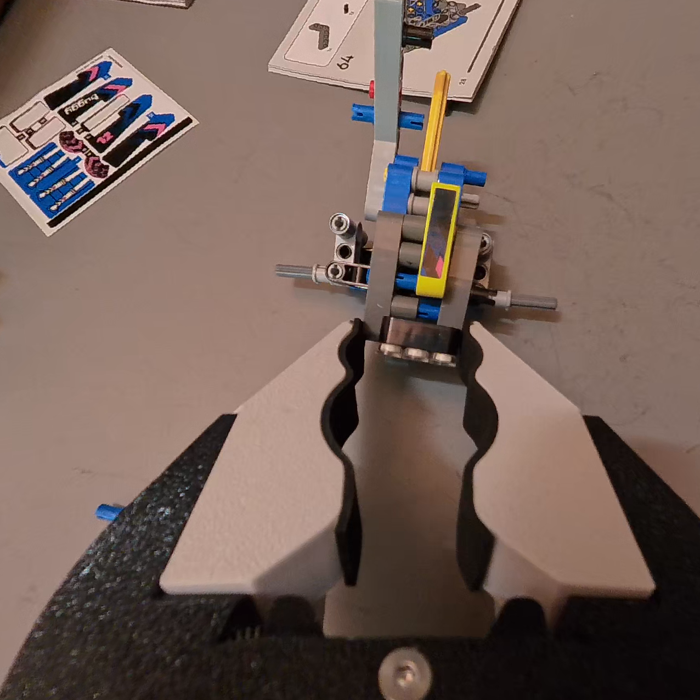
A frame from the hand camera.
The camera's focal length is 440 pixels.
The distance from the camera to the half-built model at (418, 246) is 5.5 in.
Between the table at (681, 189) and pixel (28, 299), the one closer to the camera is the table at (681, 189).
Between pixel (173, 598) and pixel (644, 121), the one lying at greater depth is pixel (644, 121).
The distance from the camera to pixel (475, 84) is 7.8 in.
